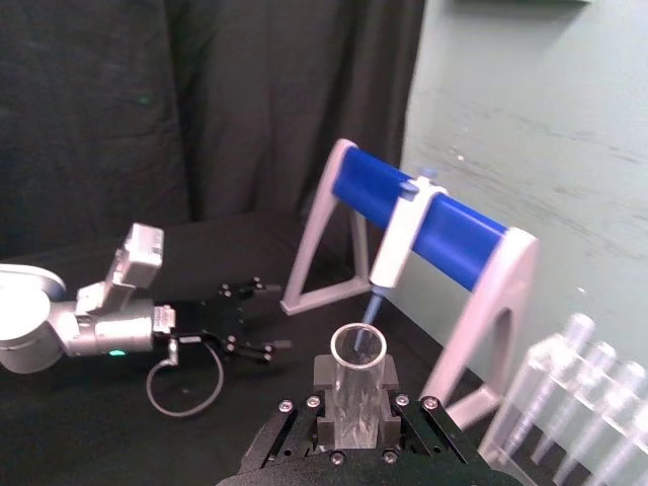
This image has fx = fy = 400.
Seen from the camera, the surface at (383, 267) lies at a depth of 44.4 centimetres.
Seen from the camera, the surface at (179, 166) lies at a depth of 78.0 centimetres.
Seen from the camera, the surface at (208, 453) lies at a depth of 43.4 centimetres.
Seen from the camera, the surface at (71, 73) lies at a depth of 61.4 centimetres.
Seen from the camera, the surface at (585, 308) lies at a depth of 70.1 centimetres.
Seen from the camera, the surface at (38, 313) lies at a depth of 37.5 centimetres.
The straight-line distance between the surface at (179, 166) and the surface at (585, 308) is 79.6 centimetres.
